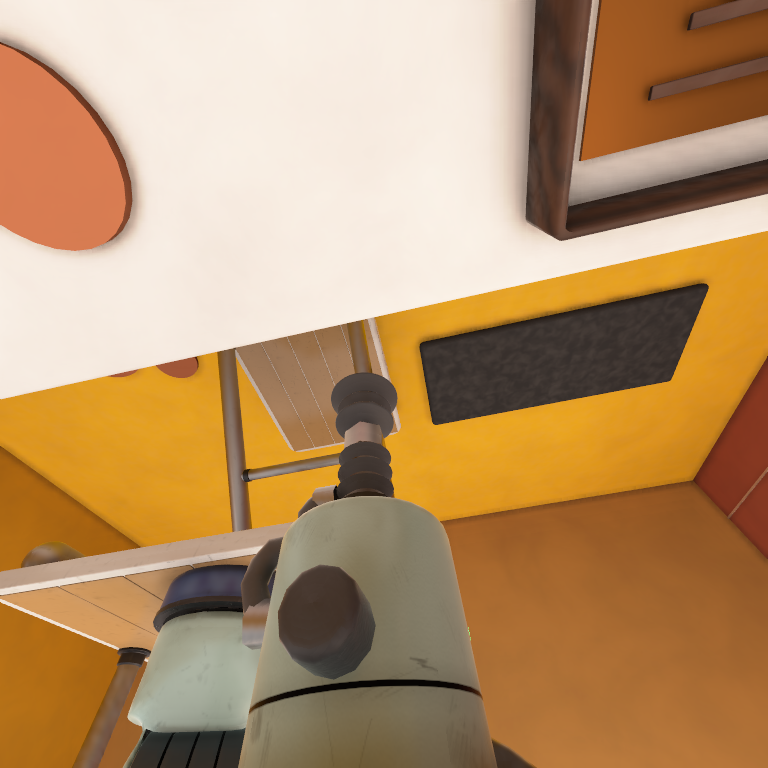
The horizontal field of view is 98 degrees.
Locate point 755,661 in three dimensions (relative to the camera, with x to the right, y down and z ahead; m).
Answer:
(1.596, 1.192, 1.421)

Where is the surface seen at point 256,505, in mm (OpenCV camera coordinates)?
(-763, 727, 1979)

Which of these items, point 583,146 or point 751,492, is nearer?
point 583,146

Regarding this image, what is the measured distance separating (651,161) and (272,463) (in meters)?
1.784

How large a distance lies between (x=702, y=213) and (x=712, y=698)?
81.02 inches

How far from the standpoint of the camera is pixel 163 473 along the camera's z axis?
175.8cm

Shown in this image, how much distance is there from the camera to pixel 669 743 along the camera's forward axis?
4.270 feet

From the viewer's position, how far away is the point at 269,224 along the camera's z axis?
0.347 meters

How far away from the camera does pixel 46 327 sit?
403 mm

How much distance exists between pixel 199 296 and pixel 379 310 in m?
0.213

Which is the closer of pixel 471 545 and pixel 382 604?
pixel 382 604

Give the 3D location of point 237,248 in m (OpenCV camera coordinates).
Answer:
(-0.159, -0.147, 0.360)

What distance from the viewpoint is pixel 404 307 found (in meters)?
0.412

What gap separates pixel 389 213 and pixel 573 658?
6.851 ft

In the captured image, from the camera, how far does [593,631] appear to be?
160.7 cm

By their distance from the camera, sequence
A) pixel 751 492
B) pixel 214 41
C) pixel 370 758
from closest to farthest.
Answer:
pixel 370 758, pixel 214 41, pixel 751 492

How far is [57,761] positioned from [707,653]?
3.024 meters

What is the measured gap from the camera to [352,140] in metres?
0.307

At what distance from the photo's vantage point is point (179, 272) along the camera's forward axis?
1.220 ft

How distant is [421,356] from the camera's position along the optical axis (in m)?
1.357

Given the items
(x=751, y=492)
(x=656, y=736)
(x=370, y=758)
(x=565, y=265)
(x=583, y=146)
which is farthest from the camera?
(x=751, y=492)

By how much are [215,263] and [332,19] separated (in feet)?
0.780

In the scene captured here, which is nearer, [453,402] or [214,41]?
[214,41]
